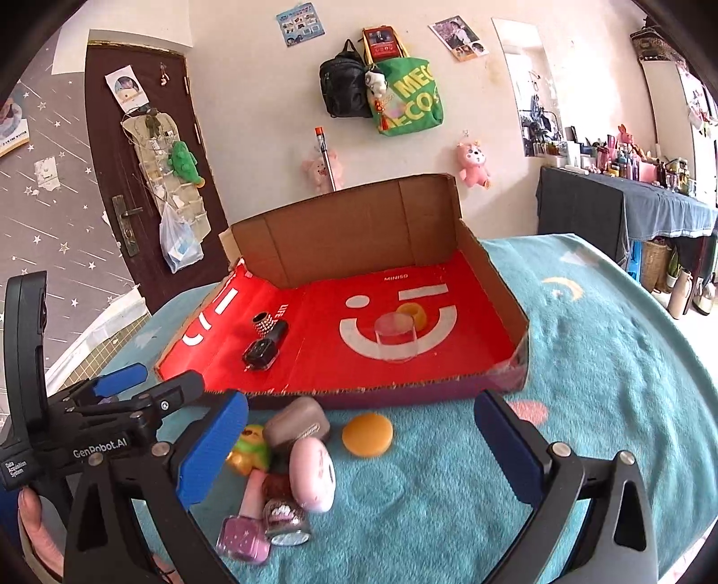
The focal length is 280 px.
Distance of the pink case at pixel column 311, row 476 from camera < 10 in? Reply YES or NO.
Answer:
YES
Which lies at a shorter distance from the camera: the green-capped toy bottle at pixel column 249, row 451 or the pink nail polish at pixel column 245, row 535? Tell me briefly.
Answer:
The pink nail polish is closest.
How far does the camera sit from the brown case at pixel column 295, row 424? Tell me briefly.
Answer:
Looks like 7.0 in.
